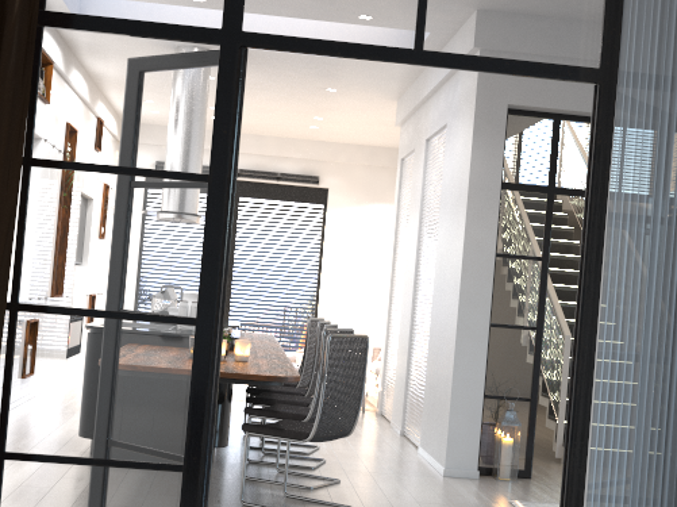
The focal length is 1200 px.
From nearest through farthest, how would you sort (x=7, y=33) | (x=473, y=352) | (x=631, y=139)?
(x=7, y=33)
(x=631, y=139)
(x=473, y=352)

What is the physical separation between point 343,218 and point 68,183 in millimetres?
12721

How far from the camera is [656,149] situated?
13.6ft

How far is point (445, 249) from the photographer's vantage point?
935 cm

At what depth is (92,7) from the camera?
4.28m

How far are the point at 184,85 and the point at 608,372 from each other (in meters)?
1.80

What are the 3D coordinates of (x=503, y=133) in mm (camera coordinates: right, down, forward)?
(1188, -866, 8634)

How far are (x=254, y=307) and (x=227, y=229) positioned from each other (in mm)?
12799

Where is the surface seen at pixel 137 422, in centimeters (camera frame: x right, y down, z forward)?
(-71, 60, 425)

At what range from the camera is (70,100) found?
426 centimetres

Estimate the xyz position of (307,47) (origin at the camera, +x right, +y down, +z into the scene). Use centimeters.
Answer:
(-11, -74, 433)

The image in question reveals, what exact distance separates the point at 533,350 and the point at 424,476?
124 centimetres

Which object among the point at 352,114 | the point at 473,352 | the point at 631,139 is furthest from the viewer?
the point at 352,114

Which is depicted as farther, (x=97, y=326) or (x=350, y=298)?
(x=350, y=298)

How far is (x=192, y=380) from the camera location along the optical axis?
14.0 feet

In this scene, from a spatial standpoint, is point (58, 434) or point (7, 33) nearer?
point (7, 33)

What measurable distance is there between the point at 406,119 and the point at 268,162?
4.83 meters

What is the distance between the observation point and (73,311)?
4241 millimetres

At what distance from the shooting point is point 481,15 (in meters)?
4.39

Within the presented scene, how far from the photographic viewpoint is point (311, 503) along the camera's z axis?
23.0 feet

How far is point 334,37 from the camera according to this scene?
434cm

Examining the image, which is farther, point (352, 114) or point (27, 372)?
point (352, 114)

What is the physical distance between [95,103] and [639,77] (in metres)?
1.91
